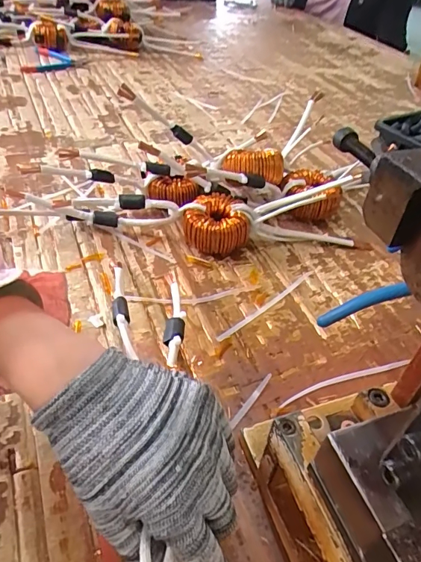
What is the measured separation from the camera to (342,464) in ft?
0.724

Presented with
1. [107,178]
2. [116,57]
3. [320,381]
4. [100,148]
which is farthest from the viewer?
[116,57]

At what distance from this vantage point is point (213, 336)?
0.429 metres

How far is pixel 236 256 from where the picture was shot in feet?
1.699

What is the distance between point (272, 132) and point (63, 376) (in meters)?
0.648

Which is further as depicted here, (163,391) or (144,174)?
(144,174)

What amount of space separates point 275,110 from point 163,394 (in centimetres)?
72.5

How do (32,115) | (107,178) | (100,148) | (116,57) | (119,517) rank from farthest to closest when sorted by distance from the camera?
1. (116,57)
2. (32,115)
3. (100,148)
4. (107,178)
5. (119,517)

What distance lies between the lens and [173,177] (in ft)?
1.767

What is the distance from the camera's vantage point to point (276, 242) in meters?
0.545

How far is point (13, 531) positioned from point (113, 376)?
152 millimetres

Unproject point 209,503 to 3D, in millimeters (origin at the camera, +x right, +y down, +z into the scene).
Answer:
(-1, 112, 217)

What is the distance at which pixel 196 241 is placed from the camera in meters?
0.510

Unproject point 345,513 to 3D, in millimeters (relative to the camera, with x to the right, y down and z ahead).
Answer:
(69, 120, 221)

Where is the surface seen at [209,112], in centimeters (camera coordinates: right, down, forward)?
(-0.2, -31.1, 79.3)

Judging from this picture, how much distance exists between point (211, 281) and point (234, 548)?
26.4 cm

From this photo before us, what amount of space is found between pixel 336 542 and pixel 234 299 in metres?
0.270

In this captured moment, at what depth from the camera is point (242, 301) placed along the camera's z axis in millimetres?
466

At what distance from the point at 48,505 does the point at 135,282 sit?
23.6 cm

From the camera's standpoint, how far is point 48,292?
0.291 meters

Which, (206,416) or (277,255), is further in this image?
(277,255)

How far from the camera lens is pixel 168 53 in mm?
992

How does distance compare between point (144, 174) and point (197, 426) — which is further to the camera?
point (144, 174)
